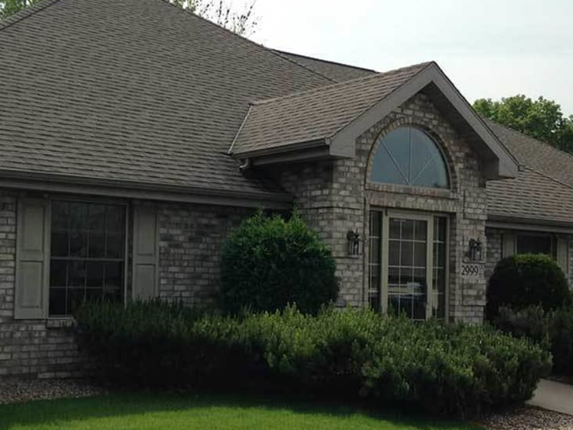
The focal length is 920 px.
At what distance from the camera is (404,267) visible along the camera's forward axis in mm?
15008

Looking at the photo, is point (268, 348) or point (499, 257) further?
point (499, 257)

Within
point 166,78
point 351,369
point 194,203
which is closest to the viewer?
point 351,369

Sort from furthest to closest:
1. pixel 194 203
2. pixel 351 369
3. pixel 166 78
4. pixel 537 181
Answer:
1. pixel 537 181
2. pixel 166 78
3. pixel 194 203
4. pixel 351 369

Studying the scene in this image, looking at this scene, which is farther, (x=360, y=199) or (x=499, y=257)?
(x=499, y=257)

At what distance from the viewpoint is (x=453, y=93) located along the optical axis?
1480 centimetres

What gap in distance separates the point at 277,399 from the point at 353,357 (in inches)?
45.6

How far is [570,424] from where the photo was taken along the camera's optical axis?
10.7m

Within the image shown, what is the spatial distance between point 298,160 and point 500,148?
12.0 ft

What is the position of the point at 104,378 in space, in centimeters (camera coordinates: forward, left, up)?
(1238, 246, -220)

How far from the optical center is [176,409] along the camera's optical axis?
406 inches

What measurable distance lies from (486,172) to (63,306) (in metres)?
7.44

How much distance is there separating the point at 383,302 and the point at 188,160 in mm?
3798

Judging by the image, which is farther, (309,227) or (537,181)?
(537,181)

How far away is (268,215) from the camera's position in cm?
1471

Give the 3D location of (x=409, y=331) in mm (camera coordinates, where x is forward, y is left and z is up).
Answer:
(11507, -1537, -1454)

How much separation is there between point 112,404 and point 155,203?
150 inches

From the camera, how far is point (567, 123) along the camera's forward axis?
175ft

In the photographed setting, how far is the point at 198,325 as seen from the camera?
11.2 m

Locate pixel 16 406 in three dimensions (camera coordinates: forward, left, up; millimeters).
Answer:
(10348, 3041, -2154)

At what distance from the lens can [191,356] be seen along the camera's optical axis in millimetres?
11267

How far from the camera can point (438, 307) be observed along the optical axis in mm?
15415

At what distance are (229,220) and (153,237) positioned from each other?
1.37 meters
